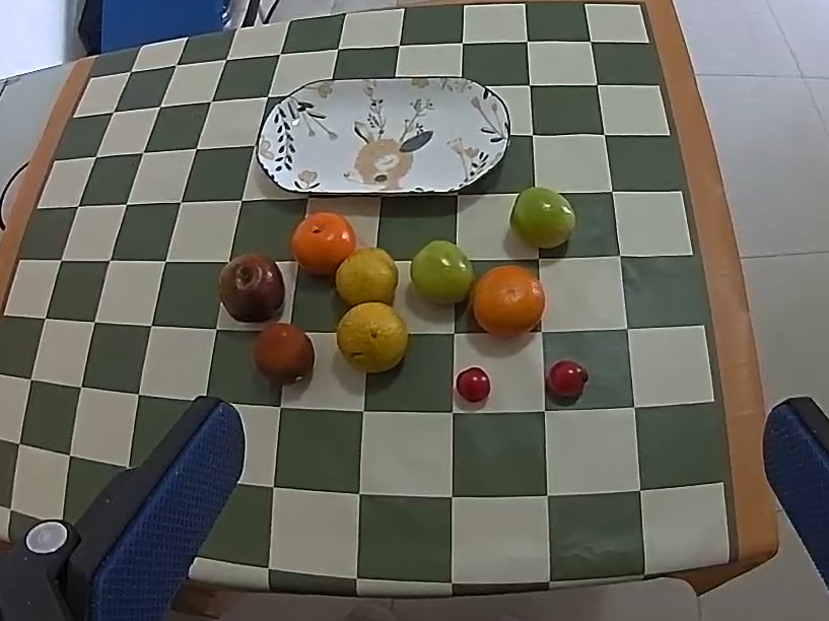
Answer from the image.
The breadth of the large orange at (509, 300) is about 63 mm.
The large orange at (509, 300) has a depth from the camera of 535 mm.
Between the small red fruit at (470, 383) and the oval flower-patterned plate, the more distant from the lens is the oval flower-patterned plate.
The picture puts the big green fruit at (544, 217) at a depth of 573 mm.
